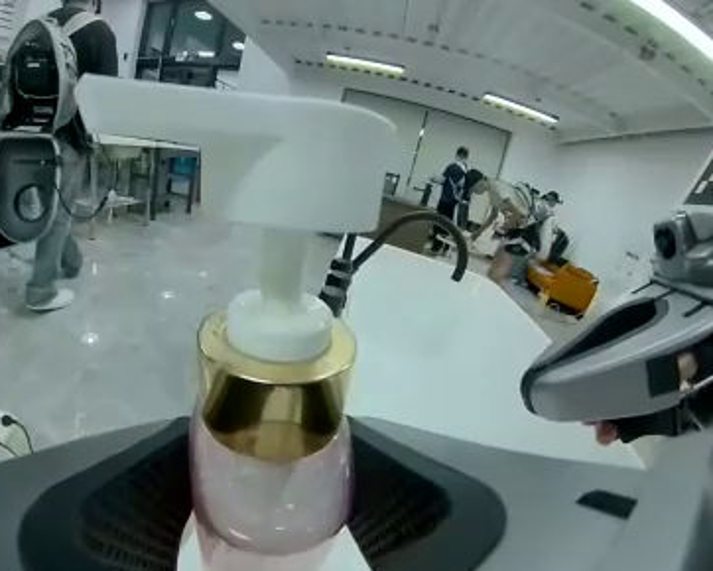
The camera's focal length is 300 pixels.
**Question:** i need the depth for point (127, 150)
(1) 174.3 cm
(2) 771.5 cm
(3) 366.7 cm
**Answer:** 1

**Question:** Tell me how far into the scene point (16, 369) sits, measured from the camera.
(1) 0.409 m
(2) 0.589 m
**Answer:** 2

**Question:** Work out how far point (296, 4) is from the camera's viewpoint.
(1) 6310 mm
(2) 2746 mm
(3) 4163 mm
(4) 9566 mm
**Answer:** 2

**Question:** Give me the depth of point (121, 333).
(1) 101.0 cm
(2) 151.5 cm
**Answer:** 1

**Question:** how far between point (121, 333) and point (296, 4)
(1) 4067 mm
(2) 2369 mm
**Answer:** 1

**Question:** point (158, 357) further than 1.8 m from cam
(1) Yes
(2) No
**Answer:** 2

